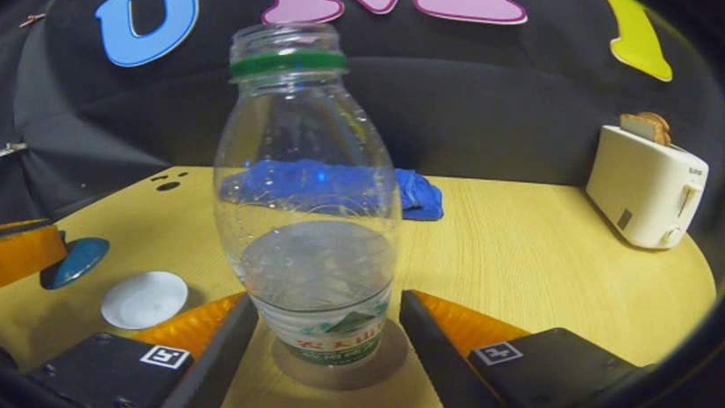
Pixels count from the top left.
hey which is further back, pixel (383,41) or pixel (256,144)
pixel (383,41)

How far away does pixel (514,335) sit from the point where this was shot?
~8.5 cm

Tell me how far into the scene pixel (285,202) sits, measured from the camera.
~7.9 cm

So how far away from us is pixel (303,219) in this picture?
~8.1 cm

